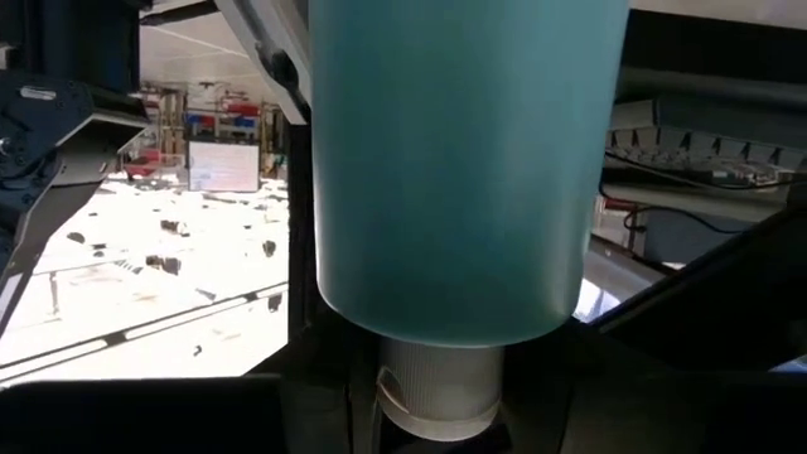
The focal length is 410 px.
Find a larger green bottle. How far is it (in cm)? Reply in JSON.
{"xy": [463, 83], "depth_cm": 6.0}
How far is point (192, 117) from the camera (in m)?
4.821
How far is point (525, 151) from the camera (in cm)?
6.4
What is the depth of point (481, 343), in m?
0.069
